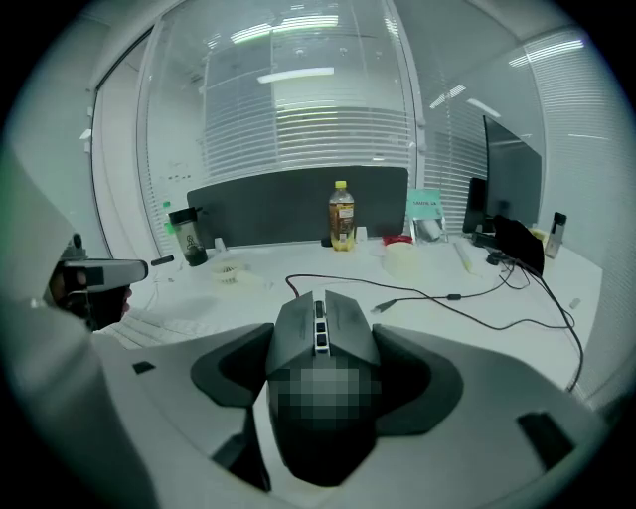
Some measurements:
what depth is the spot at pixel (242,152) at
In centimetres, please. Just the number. 45.2
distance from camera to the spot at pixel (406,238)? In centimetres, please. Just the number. 45.8
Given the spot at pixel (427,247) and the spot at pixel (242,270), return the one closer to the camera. spot at pixel (242,270)
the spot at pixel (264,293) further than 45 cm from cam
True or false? false
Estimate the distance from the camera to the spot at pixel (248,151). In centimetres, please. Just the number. 45.2
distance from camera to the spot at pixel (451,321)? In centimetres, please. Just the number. 18.7
